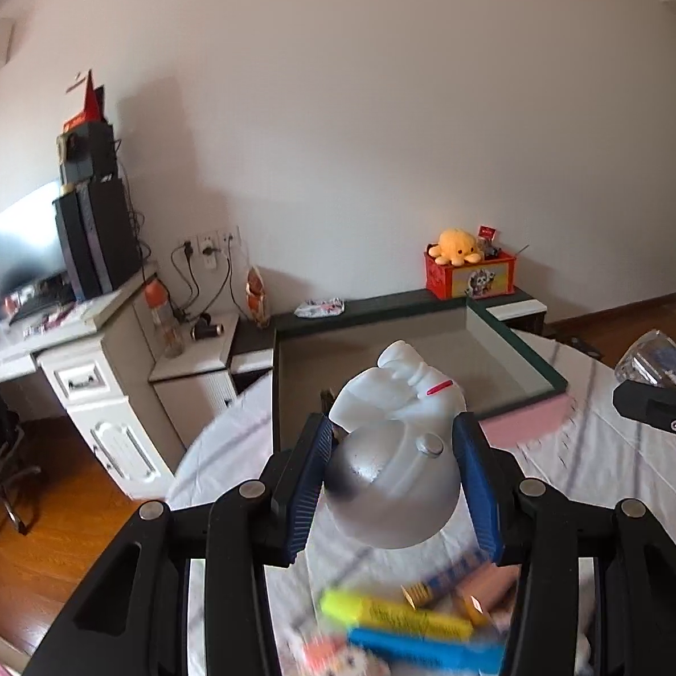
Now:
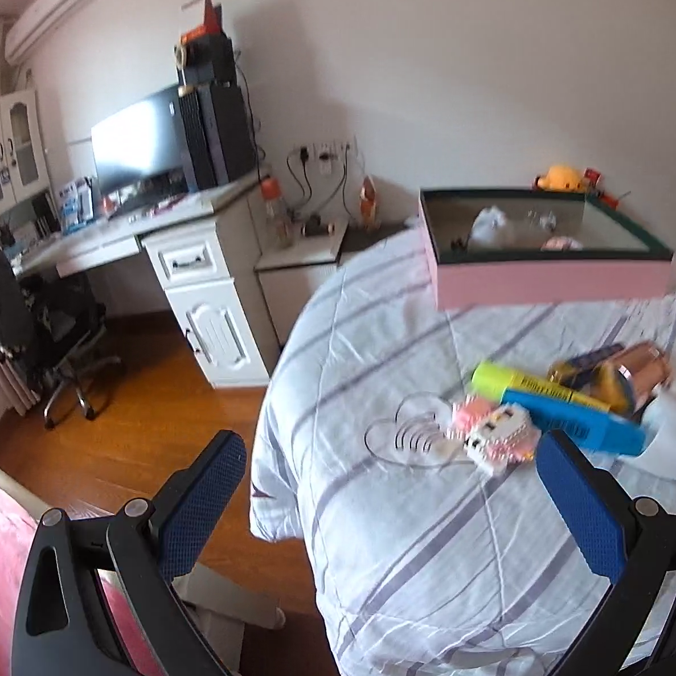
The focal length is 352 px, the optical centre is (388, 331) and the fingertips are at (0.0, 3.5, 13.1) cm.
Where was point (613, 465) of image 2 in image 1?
out of view
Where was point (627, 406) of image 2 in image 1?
[490, 623]
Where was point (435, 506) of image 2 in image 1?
out of view
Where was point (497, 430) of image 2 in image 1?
out of view
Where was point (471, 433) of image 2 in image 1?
out of view
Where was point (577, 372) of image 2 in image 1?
[434, 594]
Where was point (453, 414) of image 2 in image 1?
[303, 647]
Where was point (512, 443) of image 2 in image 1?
out of view
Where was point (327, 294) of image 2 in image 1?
[182, 483]
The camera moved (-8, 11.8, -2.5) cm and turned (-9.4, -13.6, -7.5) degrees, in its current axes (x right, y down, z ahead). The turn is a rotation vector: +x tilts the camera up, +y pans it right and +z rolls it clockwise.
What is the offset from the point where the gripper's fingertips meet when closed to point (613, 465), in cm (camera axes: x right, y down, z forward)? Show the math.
Same point in image 1: out of view, so can't triangulate
Depth: about 17.5 cm
Right of the camera: about 14.1 cm
Down from the camera: about 8.4 cm
From the fingertips = (right, down, depth) - fingertips = (14.1, 8.4, 17.5) - (0.0, 3.5, 13.1) = (14.1, 4.9, 4.4) cm
If I closed now, would that point be between the fingertips? no
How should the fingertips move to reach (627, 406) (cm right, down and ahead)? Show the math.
Same point in image 1: (490, 623)
Lens distortion: too large to triangulate
Depth: about 19.4 cm
Right of the camera: about 16.2 cm
Down from the camera: about 5.1 cm
From the fingertips = (right, down, depth) - fingertips = (16.2, 5.1, 19.4) - (0.0, 3.5, 13.1) = (16.2, 1.6, 6.3) cm
If I closed now, would that point be between the fingertips? no
